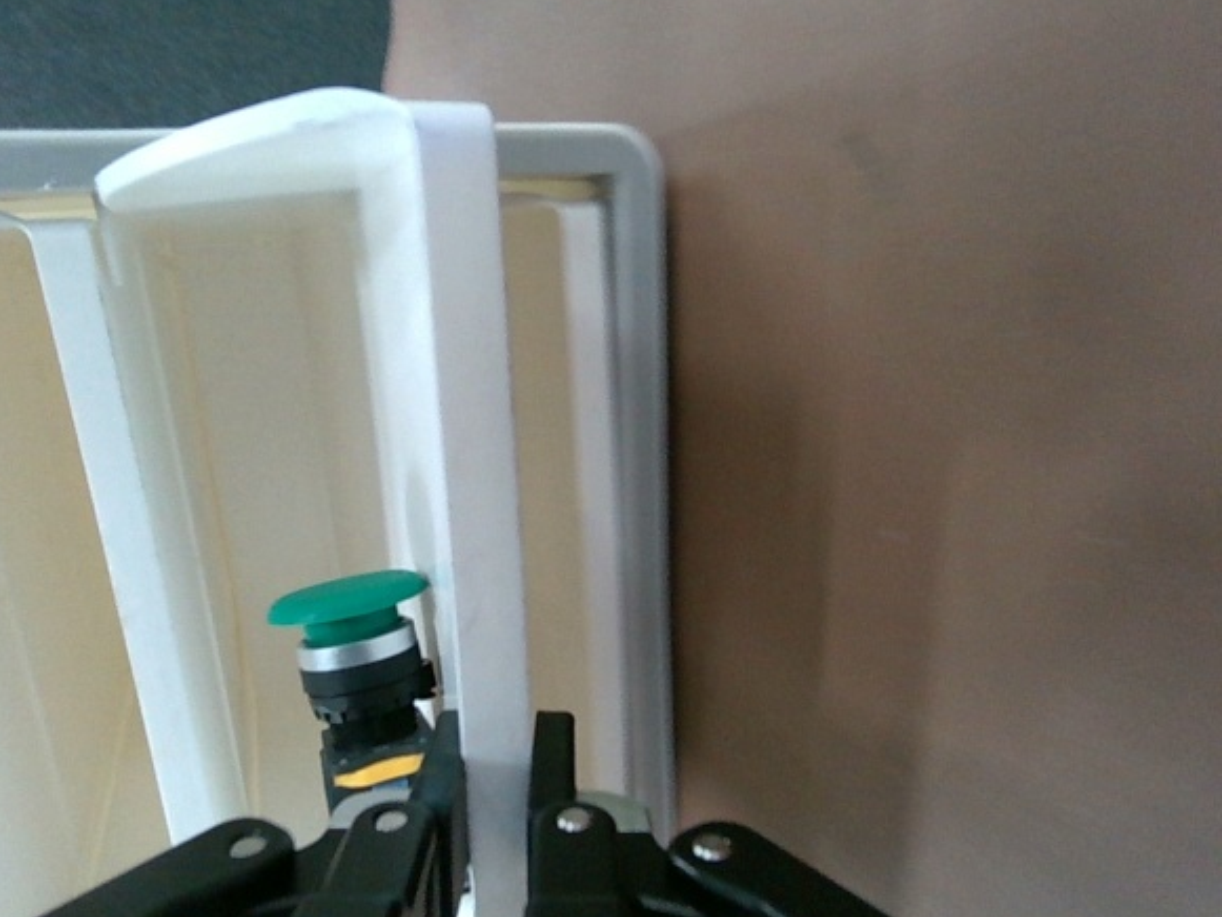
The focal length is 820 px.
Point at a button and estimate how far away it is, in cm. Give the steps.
Position in the image: (354, 608)
Opposite edges: (342, 579), (358, 640)
Span in pixels = √((358 - 342)² + (640 - 579)²) = 63 px
Real span ≈ 1.4 cm
Distance = focal length · real span / span in pixels = 820 · 1.4 / 63 = 18.2 cm
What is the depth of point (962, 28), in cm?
13.9
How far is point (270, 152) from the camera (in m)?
0.144
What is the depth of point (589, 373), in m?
0.251
